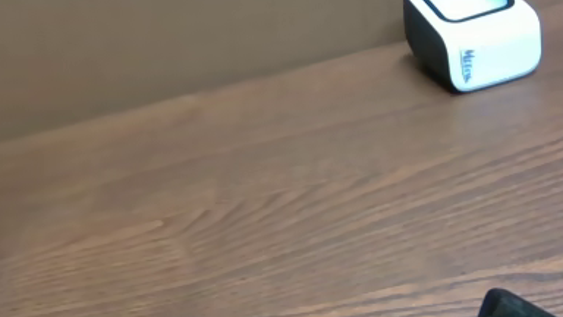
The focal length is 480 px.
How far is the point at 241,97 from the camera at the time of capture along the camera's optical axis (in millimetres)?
578

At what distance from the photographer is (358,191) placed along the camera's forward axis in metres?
0.390

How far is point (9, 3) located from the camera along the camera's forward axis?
21.97 inches

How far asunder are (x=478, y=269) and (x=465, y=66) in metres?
0.229

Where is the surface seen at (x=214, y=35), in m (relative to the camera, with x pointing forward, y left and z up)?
(0.605, 0.087, 0.158)

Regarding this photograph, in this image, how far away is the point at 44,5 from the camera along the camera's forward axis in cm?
56.3

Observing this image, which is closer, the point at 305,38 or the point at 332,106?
the point at 332,106

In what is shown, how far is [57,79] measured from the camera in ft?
2.012

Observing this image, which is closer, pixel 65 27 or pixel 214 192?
pixel 214 192

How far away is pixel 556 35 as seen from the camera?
55.1cm

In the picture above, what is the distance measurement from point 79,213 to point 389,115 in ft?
1.026

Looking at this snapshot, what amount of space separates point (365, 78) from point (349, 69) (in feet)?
0.124

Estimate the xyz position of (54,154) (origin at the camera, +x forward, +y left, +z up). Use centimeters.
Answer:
(55.1, 27.7, 0.4)

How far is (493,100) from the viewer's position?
1.531ft

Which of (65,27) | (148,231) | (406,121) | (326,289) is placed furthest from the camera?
(65,27)

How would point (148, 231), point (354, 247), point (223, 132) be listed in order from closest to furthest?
point (354, 247)
point (148, 231)
point (223, 132)

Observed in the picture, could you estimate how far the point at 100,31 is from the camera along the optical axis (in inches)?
23.12

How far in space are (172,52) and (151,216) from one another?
0.910 feet

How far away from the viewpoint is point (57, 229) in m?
0.418

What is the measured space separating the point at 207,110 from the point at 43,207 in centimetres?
21.6

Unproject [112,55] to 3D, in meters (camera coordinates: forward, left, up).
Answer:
(0.604, 0.224, 0.137)

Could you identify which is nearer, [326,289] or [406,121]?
[326,289]

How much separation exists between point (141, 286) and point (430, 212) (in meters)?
0.215
